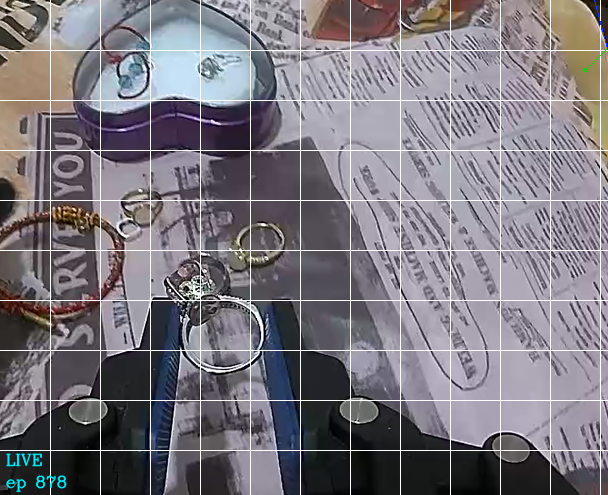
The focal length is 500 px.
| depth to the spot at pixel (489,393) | 0.173 m |
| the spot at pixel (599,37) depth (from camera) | 0.426 m |
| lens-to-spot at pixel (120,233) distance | 0.205 m |
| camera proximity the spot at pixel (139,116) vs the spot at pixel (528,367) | the spot at pixel (528,367) |
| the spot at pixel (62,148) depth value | 0.229 m |
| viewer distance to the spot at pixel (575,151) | 0.261 m |
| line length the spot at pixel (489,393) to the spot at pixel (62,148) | 0.225 m |
